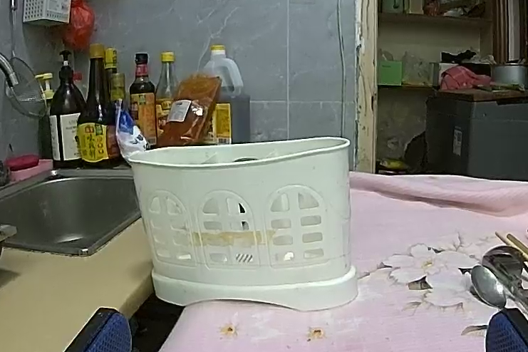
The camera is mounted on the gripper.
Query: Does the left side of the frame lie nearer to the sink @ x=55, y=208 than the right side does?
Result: yes
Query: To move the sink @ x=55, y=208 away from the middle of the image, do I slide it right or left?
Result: left
